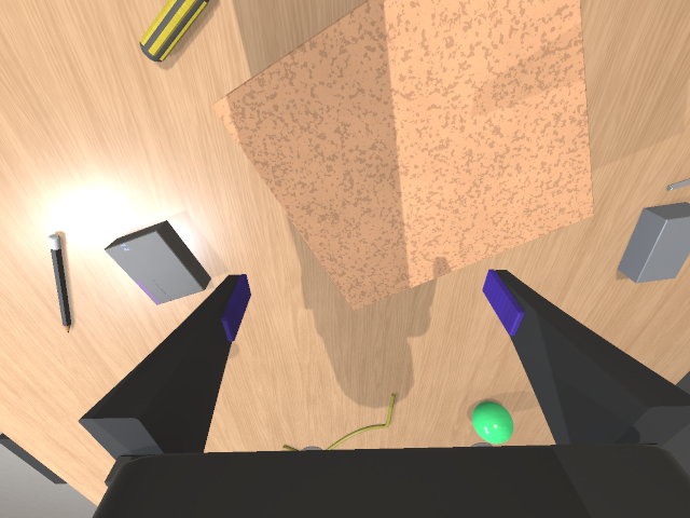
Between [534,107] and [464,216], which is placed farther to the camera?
[464,216]

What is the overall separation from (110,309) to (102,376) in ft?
0.464

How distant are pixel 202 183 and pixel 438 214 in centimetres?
20.6

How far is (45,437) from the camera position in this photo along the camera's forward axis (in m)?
0.514

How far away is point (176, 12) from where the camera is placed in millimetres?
193

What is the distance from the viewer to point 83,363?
40.7 cm

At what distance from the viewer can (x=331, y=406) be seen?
47.6cm

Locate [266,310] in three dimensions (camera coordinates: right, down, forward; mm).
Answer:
(-93, 61, 359)

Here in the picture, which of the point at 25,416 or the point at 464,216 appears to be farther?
the point at 25,416

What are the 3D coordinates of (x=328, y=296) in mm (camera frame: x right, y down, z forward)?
(-19, 43, 349)

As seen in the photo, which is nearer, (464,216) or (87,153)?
(464,216)

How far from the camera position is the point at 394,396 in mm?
463

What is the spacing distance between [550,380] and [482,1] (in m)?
0.171

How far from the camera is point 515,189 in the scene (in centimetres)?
20.2

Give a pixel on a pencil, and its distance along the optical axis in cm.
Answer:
(59, 280), 31.9 cm

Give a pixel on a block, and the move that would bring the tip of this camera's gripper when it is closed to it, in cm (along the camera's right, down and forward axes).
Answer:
(658, 244), offset (28.6, -2.3, 15.7)

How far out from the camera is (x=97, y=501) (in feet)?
2.201

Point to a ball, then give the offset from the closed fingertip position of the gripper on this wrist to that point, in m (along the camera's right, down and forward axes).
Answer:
(493, 422), offset (0.203, 0.224, 0.304)

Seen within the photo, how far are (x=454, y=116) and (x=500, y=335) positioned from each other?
31.3cm

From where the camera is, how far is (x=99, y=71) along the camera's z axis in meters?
0.223

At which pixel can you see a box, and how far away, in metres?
(423,136), 0.182 metres
